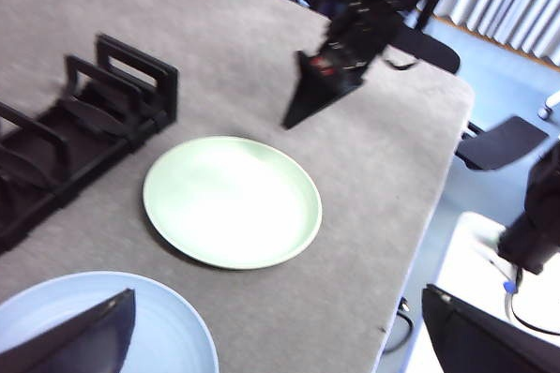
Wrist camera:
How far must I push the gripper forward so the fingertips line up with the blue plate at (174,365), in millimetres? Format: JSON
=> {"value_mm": 184}
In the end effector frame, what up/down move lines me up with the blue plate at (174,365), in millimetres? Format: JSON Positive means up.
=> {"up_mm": -179}
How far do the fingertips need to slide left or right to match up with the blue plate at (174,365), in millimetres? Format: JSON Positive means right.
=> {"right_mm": -90}
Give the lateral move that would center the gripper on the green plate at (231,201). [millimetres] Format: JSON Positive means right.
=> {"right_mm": -58}
